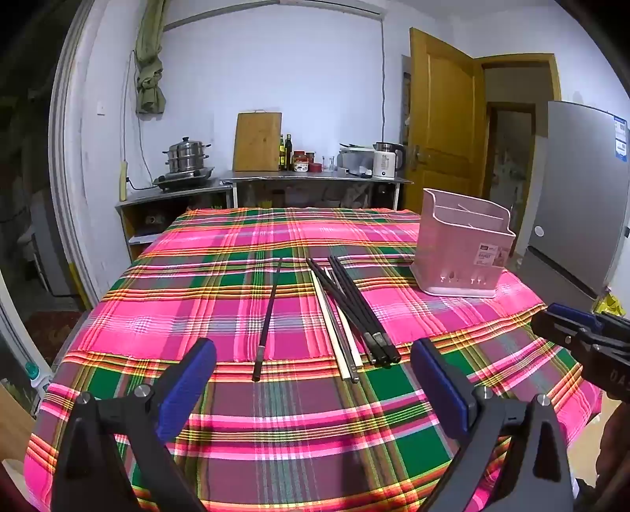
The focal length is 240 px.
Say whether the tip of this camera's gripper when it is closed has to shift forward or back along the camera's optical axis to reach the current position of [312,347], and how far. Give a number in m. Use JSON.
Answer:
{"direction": "forward", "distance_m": 0.106}

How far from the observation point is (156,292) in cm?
30.1

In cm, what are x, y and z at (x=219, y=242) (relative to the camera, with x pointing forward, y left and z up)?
(46.1, 18.4, 5.8)

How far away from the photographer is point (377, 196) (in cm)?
177.2

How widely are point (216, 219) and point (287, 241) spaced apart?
0.852 feet

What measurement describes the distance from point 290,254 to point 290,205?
131.7 centimetres

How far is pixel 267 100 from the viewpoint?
1374 millimetres

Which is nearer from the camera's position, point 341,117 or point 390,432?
point 390,432

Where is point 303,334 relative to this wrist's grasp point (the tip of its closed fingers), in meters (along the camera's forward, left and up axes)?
(0.122, 0.008, -0.033)

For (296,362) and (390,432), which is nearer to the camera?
(390,432)

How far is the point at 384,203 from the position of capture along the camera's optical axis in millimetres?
1685

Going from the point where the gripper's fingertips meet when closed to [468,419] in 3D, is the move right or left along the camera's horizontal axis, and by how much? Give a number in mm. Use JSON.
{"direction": "right", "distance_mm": 49}

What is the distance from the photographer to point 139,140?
3.740 feet

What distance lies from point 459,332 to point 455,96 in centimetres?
193.1

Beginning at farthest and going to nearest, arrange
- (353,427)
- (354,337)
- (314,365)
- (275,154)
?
(275,154) > (354,337) > (314,365) > (353,427)

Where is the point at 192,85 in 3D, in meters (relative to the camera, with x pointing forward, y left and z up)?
(1.179, 0.834, 1.307)

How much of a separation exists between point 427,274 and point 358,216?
36.2 centimetres

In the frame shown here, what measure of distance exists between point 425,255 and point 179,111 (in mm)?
1810

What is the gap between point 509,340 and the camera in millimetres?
224

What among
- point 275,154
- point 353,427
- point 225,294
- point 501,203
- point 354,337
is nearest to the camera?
point 353,427

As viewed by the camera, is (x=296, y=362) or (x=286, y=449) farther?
(x=296, y=362)

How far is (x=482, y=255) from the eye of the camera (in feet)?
0.941

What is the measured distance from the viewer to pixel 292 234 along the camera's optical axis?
0.484 m

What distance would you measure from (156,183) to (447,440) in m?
1.498

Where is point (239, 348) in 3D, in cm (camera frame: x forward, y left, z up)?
(23.0, 7.2, -7.9)

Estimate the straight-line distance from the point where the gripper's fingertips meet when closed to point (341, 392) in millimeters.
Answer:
95

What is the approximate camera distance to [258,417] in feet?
0.540
